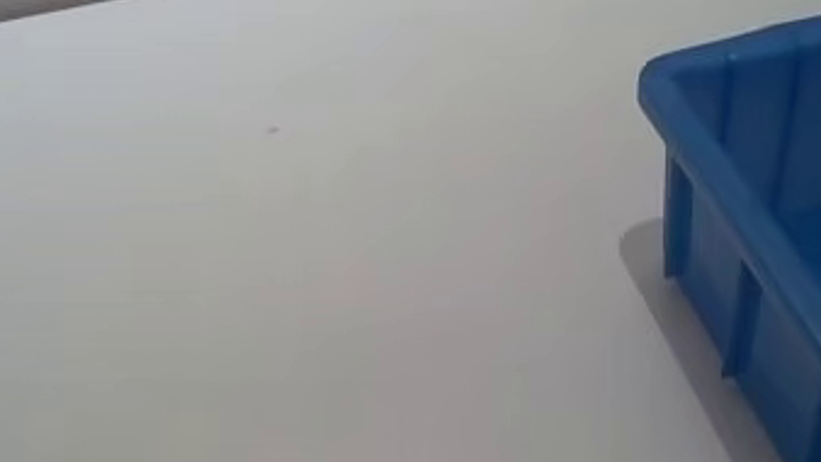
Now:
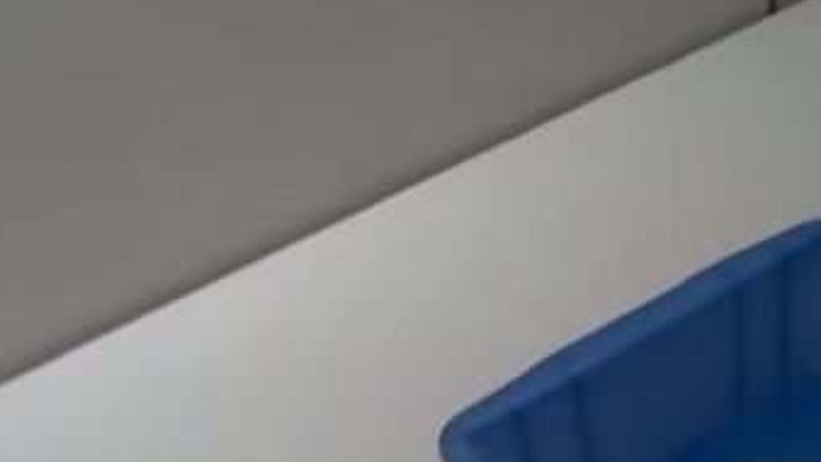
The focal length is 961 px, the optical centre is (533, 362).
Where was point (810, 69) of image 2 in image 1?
out of view
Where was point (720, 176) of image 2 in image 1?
out of view
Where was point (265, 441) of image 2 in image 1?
[429, 92]
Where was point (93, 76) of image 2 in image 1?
out of view
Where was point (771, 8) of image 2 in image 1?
out of view
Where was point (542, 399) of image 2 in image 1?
[762, 64]
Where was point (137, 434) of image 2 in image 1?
[299, 58]
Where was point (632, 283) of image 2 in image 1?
out of view
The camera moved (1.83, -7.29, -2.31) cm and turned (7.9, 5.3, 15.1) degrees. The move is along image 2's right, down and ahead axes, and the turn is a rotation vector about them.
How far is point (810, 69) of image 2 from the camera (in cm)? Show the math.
In image 1: out of view, so can't triangulate
Depth: about 58.8 cm
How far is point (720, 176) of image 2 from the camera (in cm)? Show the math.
In image 1: out of view, so can't triangulate
Depth: about 52.1 cm
